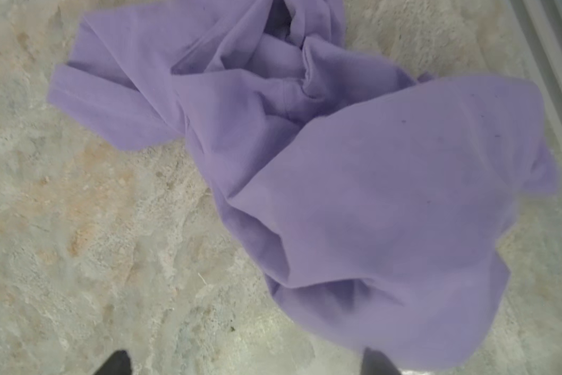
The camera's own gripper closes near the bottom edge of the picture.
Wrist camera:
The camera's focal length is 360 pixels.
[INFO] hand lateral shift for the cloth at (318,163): Right: 4.1 centimeters.
